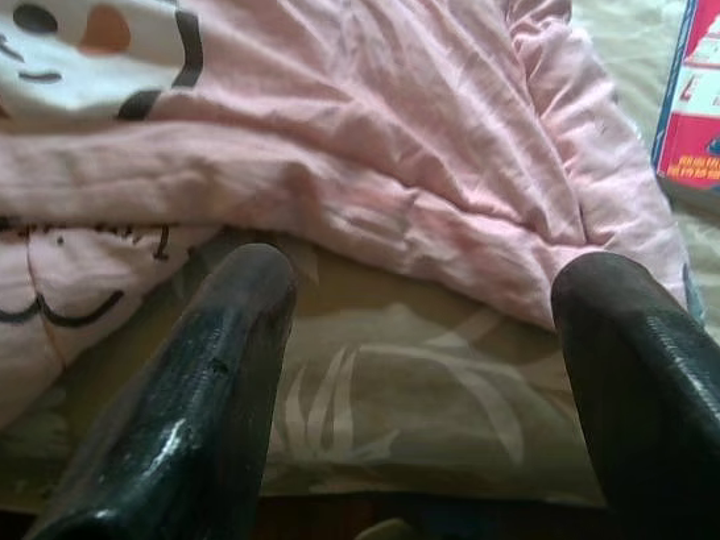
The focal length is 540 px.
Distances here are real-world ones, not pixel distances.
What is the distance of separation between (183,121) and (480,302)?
0.491 ft

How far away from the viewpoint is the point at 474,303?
9.38 inches

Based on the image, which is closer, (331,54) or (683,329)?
(683,329)

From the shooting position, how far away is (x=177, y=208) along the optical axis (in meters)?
0.214

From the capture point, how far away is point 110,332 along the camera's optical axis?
0.750 feet

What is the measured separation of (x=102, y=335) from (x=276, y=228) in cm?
8.3

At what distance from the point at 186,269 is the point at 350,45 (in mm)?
131

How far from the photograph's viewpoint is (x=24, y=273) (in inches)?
8.14

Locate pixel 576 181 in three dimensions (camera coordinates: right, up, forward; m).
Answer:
(0.103, 0.042, 0.244)

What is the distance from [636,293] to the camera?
7.8 centimetres

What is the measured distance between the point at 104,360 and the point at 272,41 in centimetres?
16.3

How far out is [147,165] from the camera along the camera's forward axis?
0.213 metres

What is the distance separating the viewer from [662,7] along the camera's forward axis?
32.2 centimetres

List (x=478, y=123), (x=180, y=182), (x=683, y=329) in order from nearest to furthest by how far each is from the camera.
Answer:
1. (x=683, y=329)
2. (x=180, y=182)
3. (x=478, y=123)

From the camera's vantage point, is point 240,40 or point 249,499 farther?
point 240,40

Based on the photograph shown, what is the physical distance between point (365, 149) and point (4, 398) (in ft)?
0.565

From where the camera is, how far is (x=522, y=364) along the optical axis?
23.8 centimetres

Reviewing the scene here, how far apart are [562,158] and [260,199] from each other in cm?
14.6

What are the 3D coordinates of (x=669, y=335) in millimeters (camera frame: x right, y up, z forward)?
(40, -8, 66)

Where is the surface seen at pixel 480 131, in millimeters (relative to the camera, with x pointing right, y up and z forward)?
(57, 65, 245)

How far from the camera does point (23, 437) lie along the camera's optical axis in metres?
0.251

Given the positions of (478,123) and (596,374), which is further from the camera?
(478,123)

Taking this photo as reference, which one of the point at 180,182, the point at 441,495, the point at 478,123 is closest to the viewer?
the point at 180,182
